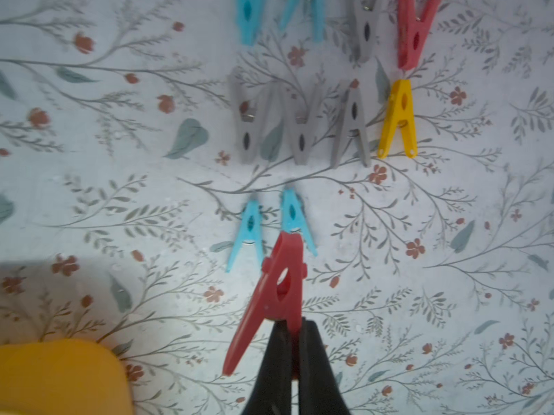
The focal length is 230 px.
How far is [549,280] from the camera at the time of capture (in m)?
0.228

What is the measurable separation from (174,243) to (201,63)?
12.3 centimetres

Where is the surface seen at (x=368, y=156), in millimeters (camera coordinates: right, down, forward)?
(71, -36, 173)

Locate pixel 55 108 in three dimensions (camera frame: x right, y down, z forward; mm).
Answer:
(-143, -60, 161)

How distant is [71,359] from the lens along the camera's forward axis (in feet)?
0.547

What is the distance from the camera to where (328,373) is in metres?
0.067

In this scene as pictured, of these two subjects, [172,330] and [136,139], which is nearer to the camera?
[136,139]

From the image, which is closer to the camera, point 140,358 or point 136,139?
point 136,139

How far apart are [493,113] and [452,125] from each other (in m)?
0.041

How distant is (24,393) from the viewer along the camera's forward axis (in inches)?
5.41

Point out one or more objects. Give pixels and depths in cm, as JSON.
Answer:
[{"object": "red clothespin", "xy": [277, 287], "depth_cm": 9.3}]

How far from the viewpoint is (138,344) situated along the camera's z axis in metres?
0.197

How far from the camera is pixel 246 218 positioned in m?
0.174

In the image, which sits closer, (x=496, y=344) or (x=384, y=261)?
(x=384, y=261)

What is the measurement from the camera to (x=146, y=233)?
0.595 ft

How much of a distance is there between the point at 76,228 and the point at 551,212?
1.377ft

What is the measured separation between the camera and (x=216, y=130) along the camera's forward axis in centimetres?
17.2

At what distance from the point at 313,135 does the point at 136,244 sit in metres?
0.154
